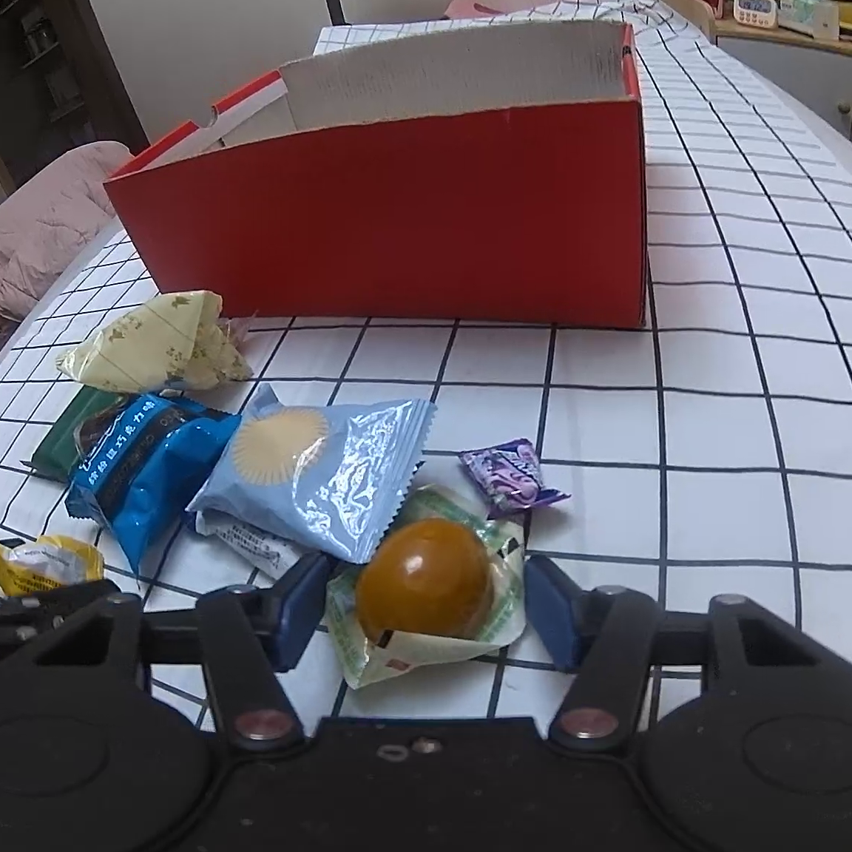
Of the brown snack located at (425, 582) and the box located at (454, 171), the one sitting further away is the box.
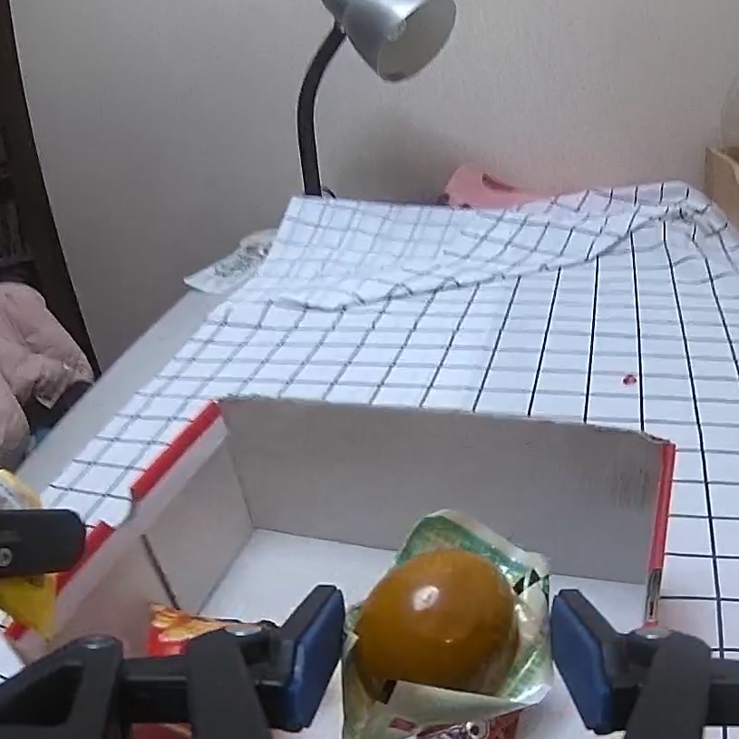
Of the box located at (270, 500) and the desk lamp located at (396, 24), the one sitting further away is the desk lamp.
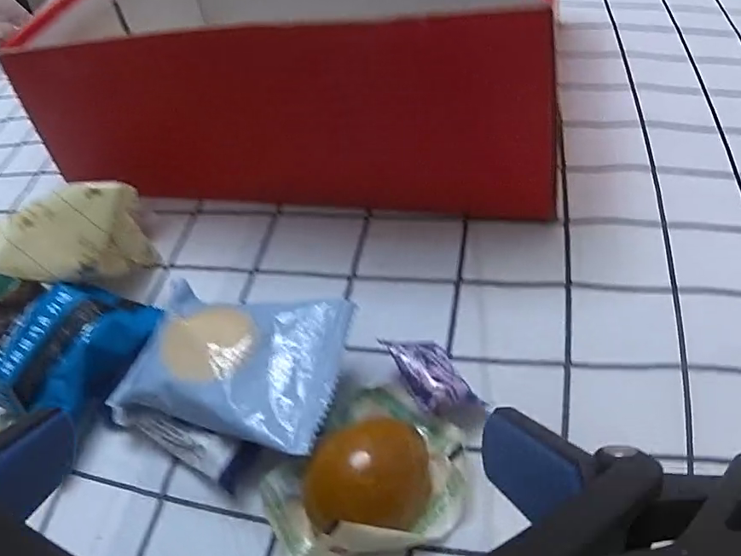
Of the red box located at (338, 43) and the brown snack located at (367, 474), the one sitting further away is the red box.
